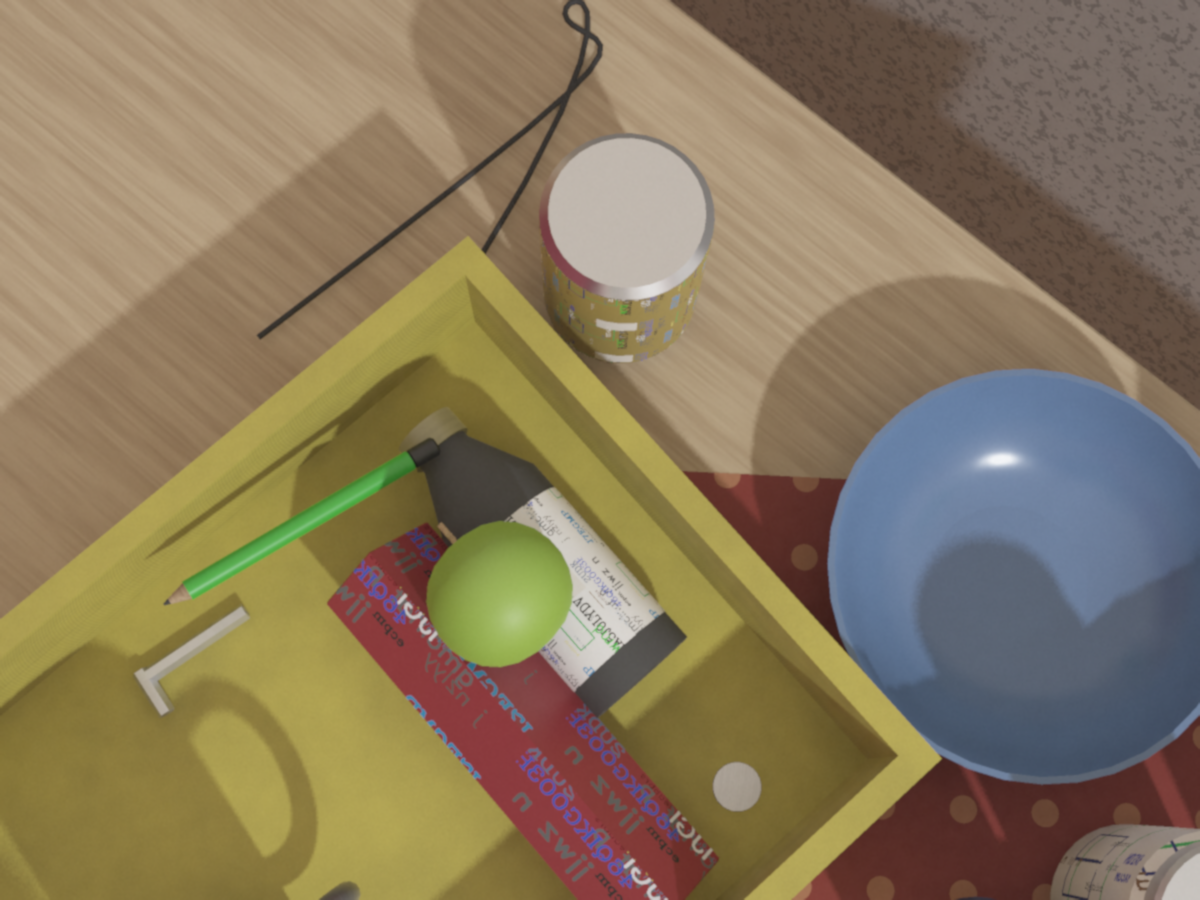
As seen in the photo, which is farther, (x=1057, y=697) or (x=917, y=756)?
(x=1057, y=697)

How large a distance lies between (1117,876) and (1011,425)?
0.690ft

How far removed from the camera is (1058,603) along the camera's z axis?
74.4cm

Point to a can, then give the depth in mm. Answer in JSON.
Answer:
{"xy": [624, 245], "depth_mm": 665}

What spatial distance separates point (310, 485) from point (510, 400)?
102 millimetres

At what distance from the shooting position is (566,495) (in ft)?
2.466

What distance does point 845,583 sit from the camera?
715mm

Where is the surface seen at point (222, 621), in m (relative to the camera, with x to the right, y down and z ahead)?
(-0.172, 0.078, 0.730)

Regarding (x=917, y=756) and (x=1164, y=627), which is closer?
(x=917, y=756)

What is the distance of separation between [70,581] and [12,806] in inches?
4.90

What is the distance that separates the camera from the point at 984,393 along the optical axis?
72.8 centimetres

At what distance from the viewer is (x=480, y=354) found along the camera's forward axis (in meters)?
0.765

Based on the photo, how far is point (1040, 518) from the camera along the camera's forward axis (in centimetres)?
75.2

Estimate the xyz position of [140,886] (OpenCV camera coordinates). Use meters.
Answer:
(-0.204, 0.194, 0.712)

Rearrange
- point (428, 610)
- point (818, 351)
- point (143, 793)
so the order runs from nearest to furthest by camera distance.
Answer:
point (428, 610) < point (143, 793) < point (818, 351)

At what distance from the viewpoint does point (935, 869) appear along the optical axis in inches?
28.42

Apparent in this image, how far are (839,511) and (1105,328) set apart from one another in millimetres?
620

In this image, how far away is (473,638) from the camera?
2.094 feet
